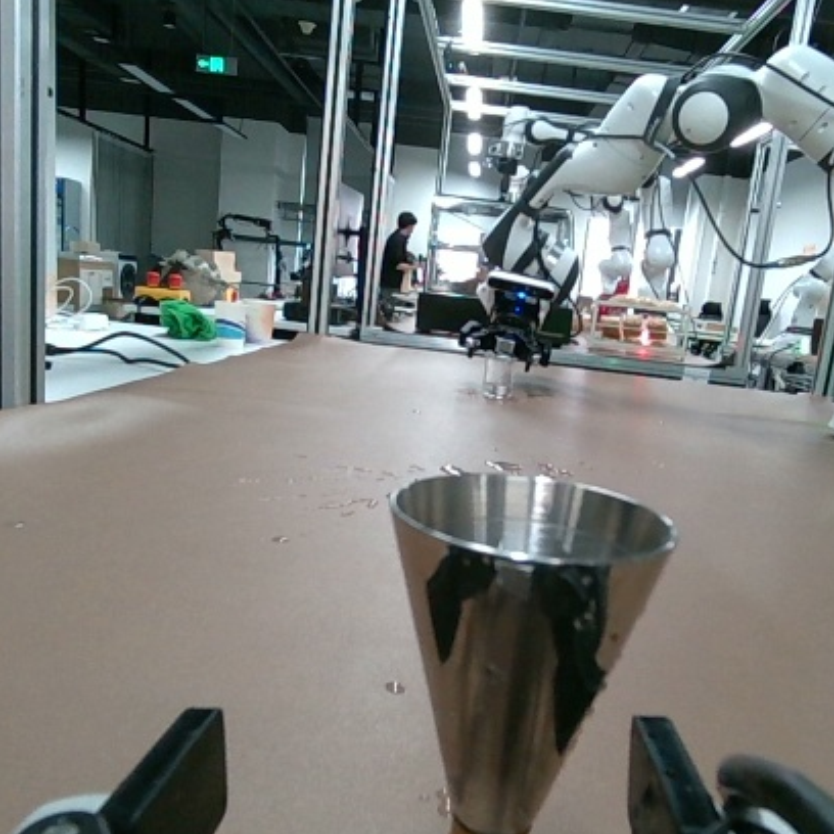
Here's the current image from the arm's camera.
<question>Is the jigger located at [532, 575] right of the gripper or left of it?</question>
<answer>Right.</answer>
